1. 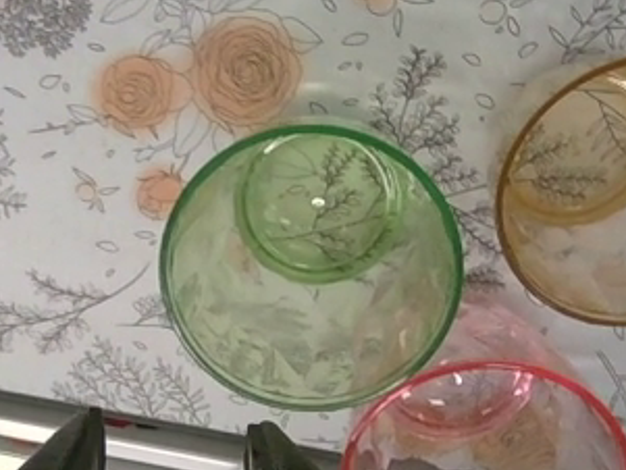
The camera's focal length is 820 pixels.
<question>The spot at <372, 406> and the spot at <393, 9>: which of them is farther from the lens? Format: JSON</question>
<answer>{"value": "spot at <393, 9>"}</answer>
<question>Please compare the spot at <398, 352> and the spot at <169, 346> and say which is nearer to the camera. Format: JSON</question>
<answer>{"value": "spot at <398, 352>"}</answer>
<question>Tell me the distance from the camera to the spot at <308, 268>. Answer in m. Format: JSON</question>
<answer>{"value_m": 0.320}</answer>
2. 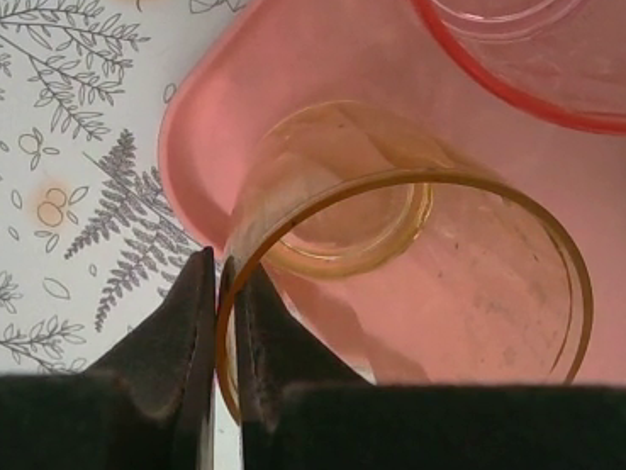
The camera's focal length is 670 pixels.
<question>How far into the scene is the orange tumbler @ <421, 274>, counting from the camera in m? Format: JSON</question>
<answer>{"value_m": 0.216}</answer>
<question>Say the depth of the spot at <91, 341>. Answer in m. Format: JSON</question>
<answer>{"value_m": 0.229}</answer>
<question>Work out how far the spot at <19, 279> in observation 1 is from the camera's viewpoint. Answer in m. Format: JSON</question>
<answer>{"value_m": 0.329}</answer>
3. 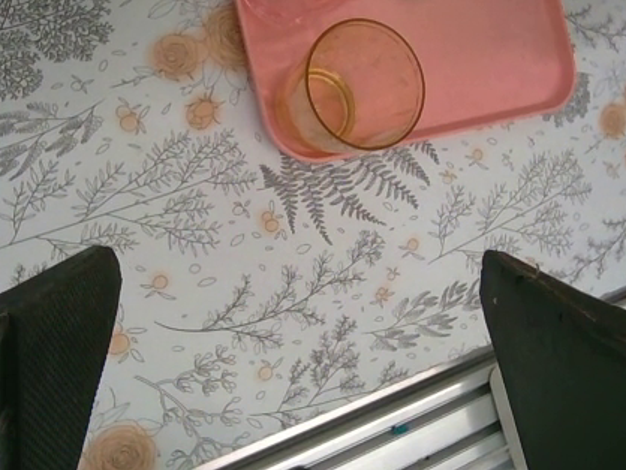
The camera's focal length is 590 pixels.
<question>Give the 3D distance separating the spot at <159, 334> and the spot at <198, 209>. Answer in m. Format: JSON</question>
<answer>{"value_m": 0.079}</answer>
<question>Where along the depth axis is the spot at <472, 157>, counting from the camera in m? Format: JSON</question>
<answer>{"value_m": 0.443}</answer>
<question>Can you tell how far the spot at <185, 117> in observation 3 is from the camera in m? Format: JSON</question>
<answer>{"value_m": 0.359}</answer>
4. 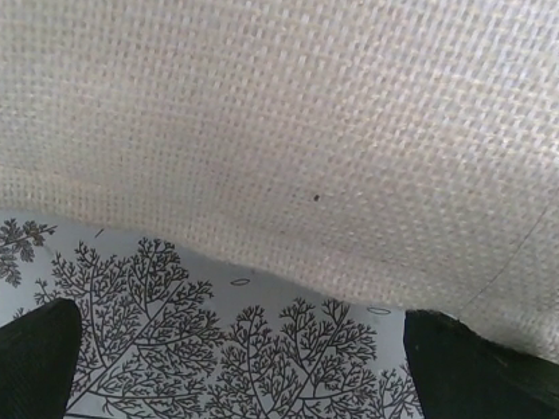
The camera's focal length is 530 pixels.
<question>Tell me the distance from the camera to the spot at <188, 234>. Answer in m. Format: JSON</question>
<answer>{"value_m": 0.094}</answer>
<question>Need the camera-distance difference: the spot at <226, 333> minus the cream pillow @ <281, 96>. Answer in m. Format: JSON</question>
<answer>{"value_m": 0.088}</answer>
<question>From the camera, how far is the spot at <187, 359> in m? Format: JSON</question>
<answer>{"value_m": 0.158}</answer>
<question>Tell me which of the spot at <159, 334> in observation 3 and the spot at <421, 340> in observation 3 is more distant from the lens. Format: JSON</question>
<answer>{"value": "spot at <421, 340> in observation 3"}</answer>
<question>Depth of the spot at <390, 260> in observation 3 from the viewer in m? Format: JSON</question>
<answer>{"value_m": 0.415}</answer>
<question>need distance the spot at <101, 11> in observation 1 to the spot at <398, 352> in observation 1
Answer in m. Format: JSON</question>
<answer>{"value_m": 0.164}</answer>
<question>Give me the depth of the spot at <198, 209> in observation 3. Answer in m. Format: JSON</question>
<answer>{"value_m": 0.362}</answer>
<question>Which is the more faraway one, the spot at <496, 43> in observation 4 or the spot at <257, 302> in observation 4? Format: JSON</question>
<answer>{"value": "spot at <257, 302> in observation 4"}</answer>
